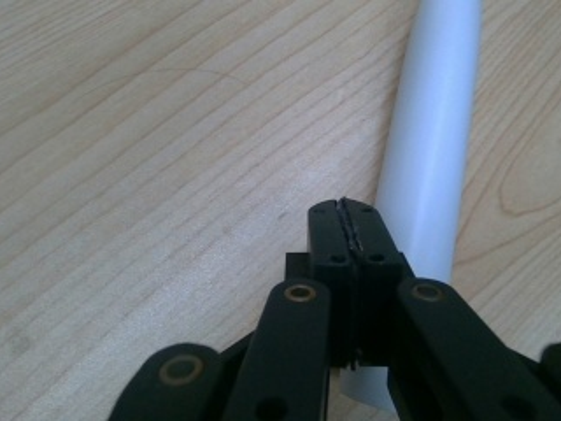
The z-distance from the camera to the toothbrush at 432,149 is 12 cm.
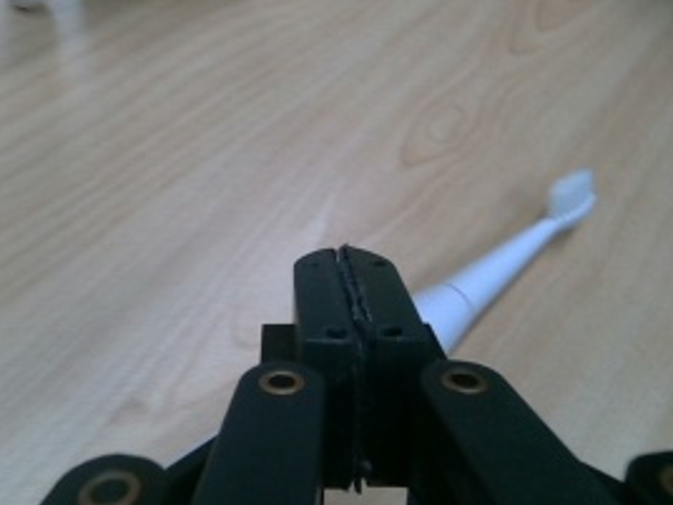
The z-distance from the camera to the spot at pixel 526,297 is 20 cm.
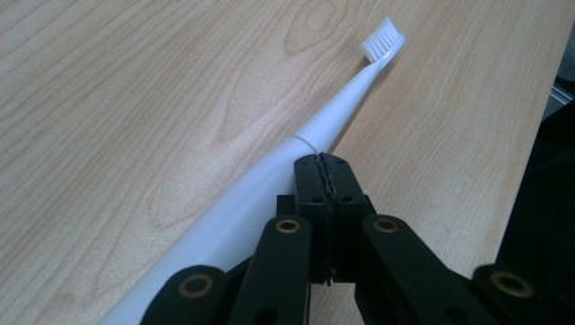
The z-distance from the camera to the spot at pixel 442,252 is 13 cm.
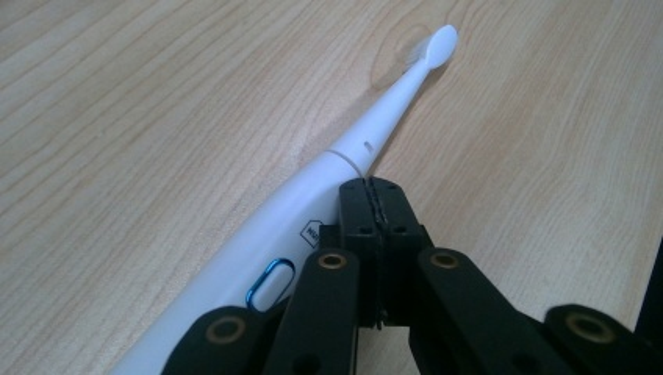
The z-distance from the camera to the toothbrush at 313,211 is 9 cm.
